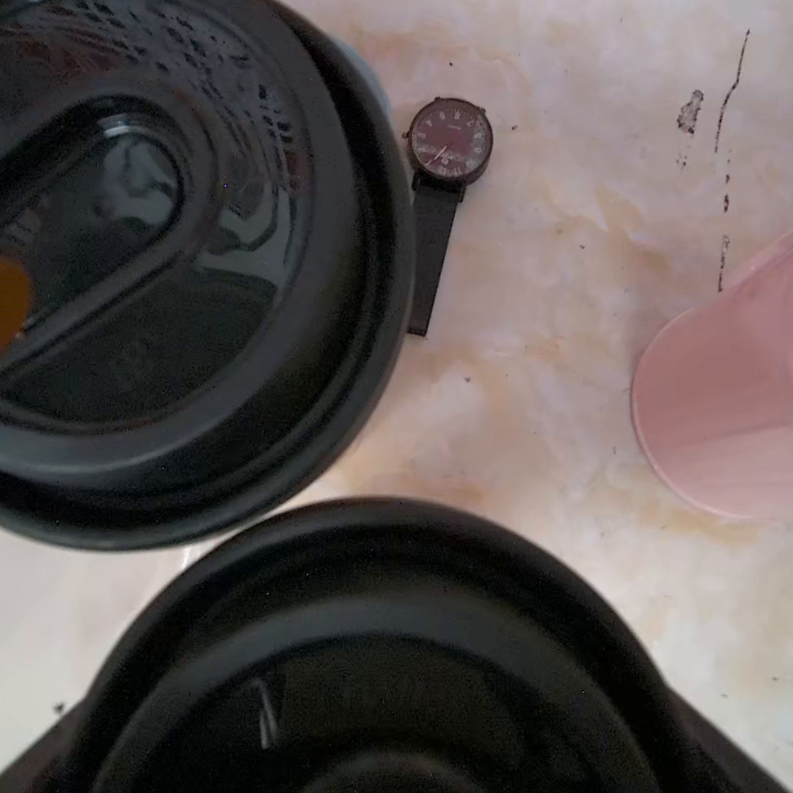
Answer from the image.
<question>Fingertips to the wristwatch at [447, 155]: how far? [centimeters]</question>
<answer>roughly 24.1 cm</answer>
